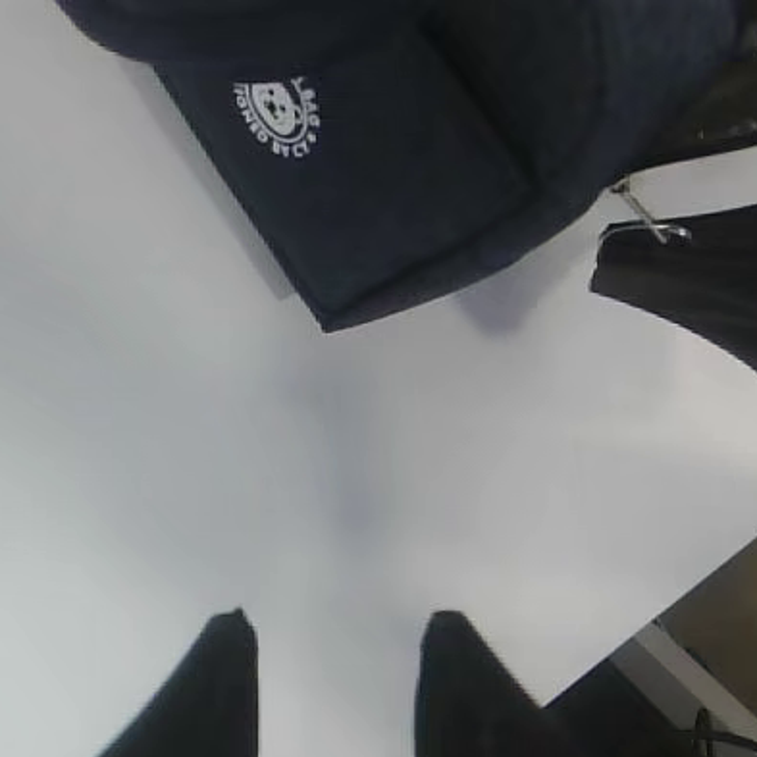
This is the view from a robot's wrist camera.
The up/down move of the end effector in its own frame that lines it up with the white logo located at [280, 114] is 6.2 centimetres up.
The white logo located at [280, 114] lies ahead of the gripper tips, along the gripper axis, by 20.0 centimetres.
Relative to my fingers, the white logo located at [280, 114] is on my left.
